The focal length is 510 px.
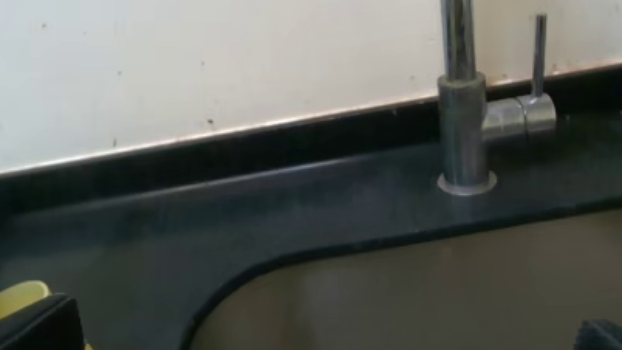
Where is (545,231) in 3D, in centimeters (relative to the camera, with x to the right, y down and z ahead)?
(16.9, 4.1, 36.2)

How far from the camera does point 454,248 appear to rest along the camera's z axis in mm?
367

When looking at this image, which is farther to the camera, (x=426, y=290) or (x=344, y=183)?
(x=344, y=183)

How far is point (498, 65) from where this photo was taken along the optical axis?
476 mm

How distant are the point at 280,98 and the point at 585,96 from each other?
291 millimetres

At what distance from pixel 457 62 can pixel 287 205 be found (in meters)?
0.183

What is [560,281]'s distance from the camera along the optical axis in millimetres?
375

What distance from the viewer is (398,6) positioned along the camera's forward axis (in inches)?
17.62

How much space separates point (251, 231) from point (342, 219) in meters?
0.076

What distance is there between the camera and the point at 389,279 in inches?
14.84

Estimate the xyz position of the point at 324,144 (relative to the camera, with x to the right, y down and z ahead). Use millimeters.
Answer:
(13, -29, 488)

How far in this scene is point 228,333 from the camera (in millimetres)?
358

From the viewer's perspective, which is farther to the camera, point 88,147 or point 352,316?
point 88,147

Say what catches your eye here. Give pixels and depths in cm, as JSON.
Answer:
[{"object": "tap", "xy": [454, 28], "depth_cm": 37.1}]

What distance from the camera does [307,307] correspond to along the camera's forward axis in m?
0.383

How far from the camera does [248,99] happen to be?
48.6 cm

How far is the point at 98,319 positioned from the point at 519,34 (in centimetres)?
42.8

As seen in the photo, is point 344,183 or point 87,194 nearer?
point 344,183
